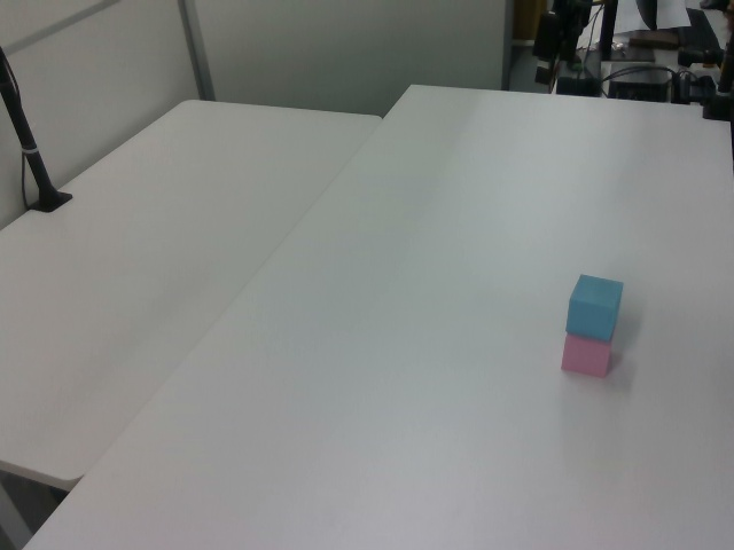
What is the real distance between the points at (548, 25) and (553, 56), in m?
0.047
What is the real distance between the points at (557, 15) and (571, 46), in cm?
13.3
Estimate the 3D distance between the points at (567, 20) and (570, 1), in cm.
2.7
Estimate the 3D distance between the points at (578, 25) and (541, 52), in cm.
10.0
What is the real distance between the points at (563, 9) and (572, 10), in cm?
2.7
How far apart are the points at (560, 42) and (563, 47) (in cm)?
9.9
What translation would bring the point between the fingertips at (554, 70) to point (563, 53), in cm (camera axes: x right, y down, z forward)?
2.0, -3.2, 2.3
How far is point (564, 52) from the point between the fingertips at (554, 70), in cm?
4.5
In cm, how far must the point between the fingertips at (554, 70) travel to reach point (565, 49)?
4.6
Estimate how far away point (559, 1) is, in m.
0.920
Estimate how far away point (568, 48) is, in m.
1.032
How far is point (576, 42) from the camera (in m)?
1.021
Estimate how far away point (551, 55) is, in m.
0.933
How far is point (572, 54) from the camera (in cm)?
103.3
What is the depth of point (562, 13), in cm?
92.3
